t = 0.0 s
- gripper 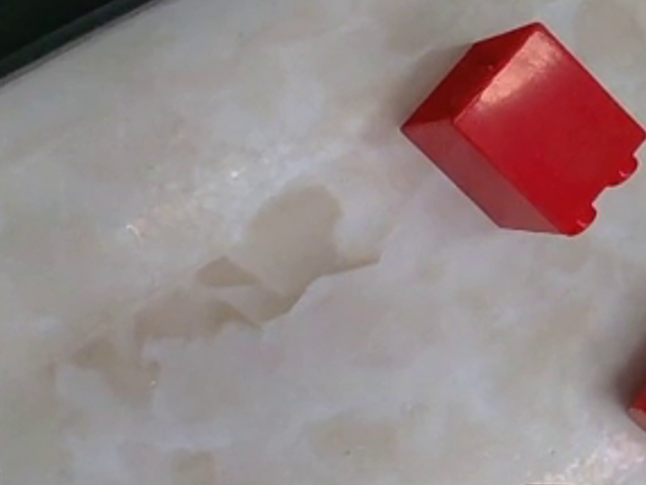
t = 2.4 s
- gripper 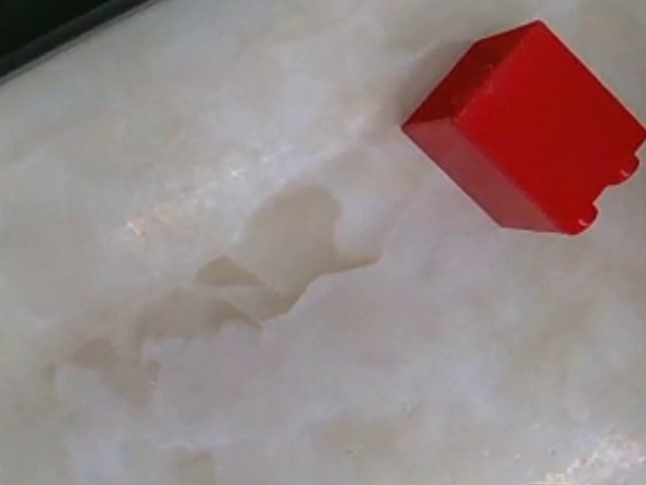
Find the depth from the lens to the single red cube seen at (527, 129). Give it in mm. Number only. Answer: 200
